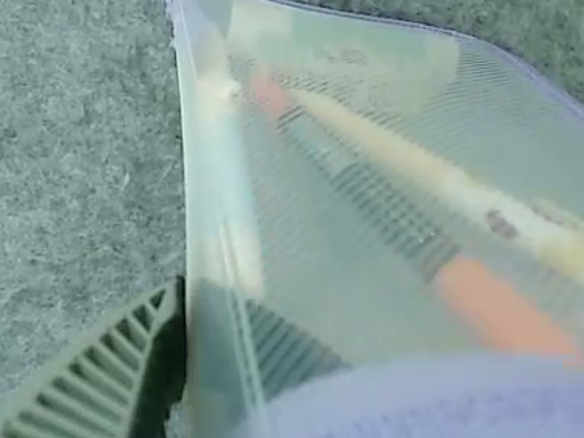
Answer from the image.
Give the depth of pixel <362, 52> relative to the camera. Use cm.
About 22.3 cm
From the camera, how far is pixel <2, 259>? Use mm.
About 227 mm
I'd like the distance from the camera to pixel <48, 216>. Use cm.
About 22.7 cm
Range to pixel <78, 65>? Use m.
About 0.217 m
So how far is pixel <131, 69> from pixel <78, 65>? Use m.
About 0.017 m
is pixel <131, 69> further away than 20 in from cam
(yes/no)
No
